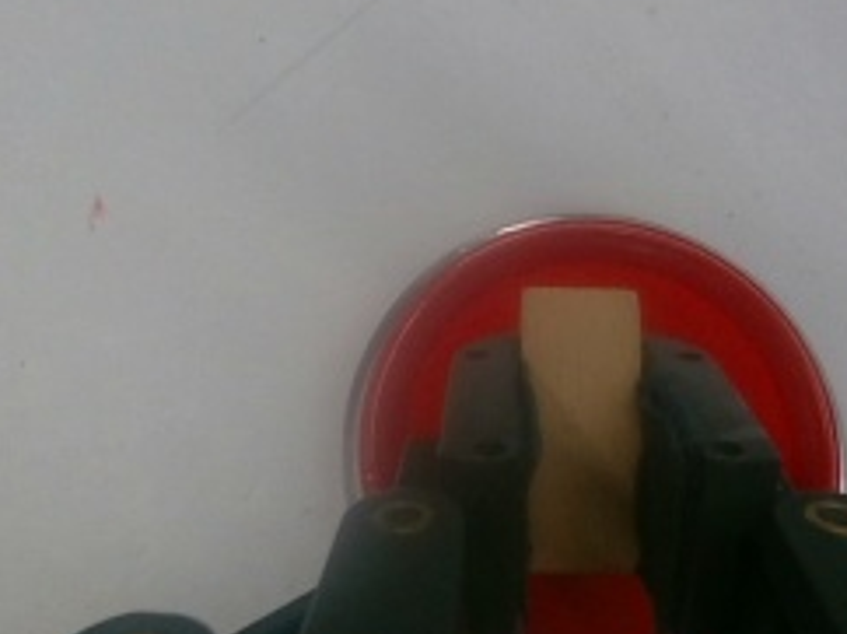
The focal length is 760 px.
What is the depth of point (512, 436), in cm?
8.0
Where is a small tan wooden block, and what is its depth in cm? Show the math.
Pixel: (579, 320)
Endpoints: (581, 288), (581, 572)
Span in the image = 572 - 288 = 284 px
Actual span: about 3.5 cm
Distance = focal length * actual span / span in the image = 760 * 3.5 / 284 = 9.4 cm
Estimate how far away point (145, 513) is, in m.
0.123
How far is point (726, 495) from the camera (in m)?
0.075
